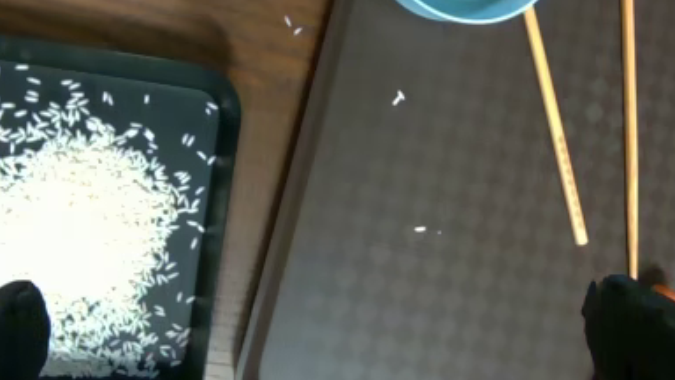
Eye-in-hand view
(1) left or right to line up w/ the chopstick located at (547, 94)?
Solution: Right
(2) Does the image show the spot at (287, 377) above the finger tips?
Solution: No
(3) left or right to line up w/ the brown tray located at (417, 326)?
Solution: Right
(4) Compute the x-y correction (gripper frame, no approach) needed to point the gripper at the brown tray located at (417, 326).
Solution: Right: 61 millimeters, down: 204 millimeters
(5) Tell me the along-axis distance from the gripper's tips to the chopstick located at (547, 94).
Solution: 274 millimeters
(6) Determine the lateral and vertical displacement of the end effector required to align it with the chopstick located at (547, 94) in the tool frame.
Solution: Right: 153 millimeters, down: 87 millimeters
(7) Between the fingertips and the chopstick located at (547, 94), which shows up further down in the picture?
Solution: The fingertips
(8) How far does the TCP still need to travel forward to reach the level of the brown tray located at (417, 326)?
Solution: 185 millimeters
